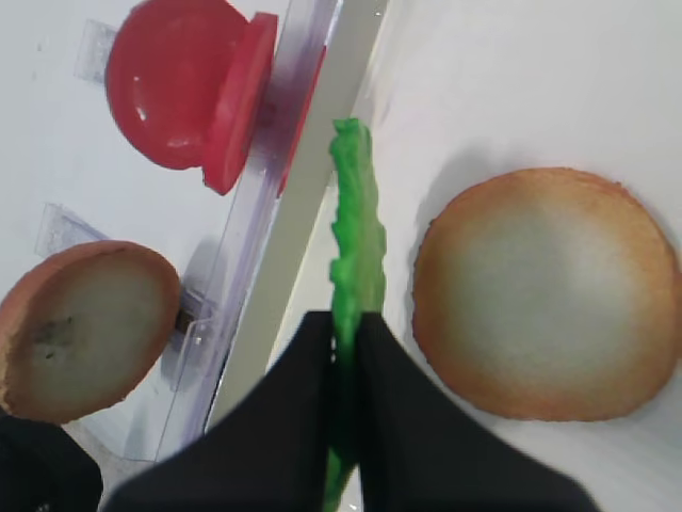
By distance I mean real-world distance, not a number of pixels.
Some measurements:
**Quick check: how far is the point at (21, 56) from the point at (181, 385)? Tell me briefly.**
Best guess: 27.5 centimetres.

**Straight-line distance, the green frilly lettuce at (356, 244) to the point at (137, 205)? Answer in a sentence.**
I get 24.4 centimetres.

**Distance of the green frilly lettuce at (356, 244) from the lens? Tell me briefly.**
Looks like 12.0 centimetres.

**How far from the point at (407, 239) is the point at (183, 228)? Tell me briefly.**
Close to 14.2 centimetres.

